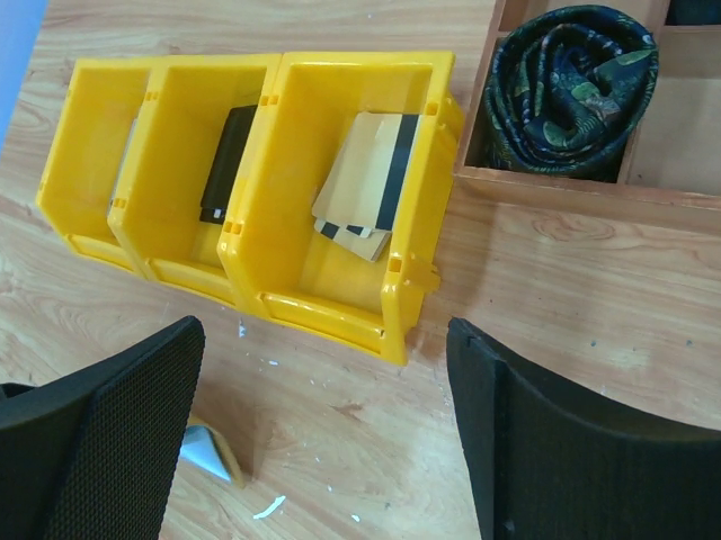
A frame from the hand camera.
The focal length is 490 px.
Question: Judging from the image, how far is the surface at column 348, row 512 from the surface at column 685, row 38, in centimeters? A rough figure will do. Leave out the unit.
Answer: 34

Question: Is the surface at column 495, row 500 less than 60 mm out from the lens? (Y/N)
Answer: N

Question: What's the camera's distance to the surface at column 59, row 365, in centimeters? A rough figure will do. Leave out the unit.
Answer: 49

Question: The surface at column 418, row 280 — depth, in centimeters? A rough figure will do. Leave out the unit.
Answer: 28

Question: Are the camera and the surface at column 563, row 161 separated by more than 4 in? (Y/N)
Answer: Y

